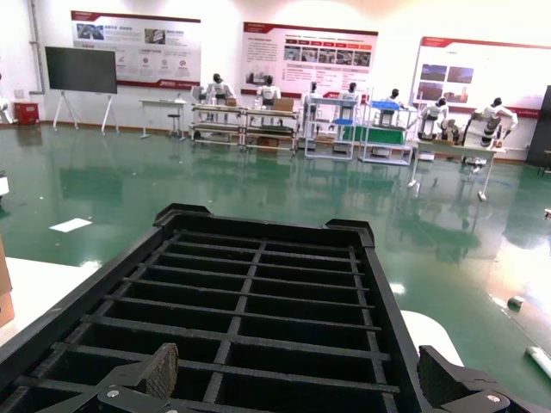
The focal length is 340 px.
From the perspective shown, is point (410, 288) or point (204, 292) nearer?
point (204, 292)

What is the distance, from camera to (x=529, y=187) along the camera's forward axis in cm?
502.6

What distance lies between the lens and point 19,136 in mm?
5524

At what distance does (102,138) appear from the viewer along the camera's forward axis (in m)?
5.863

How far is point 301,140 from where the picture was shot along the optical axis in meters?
6.020

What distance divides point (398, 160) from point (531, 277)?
371.8 cm

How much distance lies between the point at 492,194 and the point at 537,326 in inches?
122.36

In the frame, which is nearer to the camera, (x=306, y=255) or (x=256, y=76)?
(x=306, y=255)

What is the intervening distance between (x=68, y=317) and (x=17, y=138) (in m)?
6.575

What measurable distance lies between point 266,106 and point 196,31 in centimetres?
183.8

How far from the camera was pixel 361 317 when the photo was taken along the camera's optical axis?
0.380m

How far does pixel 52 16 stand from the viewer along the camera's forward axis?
5940 millimetres

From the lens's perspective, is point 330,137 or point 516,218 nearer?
point 516,218

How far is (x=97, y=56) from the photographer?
5.824 metres

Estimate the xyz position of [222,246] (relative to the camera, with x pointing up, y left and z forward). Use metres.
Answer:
(-0.060, 0.087, 0.540)

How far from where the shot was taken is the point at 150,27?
19.334 ft

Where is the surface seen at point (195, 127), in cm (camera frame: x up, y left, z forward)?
(141.9, 144.2, 590.6)

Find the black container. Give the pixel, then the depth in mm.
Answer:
(258, 283), 436 mm
